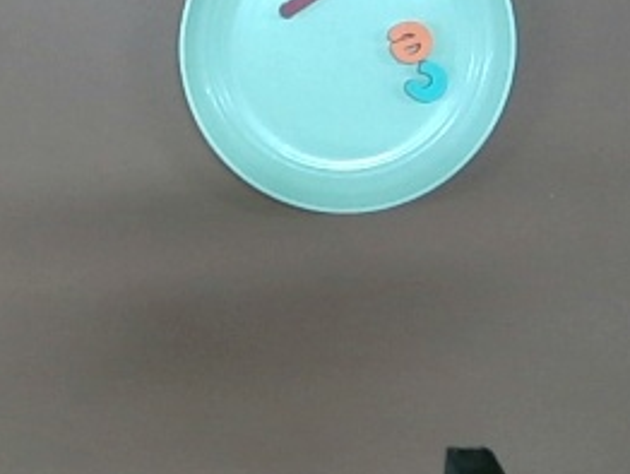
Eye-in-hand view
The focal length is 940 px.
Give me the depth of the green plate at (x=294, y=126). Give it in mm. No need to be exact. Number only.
572
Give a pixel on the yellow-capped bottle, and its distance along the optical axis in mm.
Not found.
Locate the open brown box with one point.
Not in this picture.
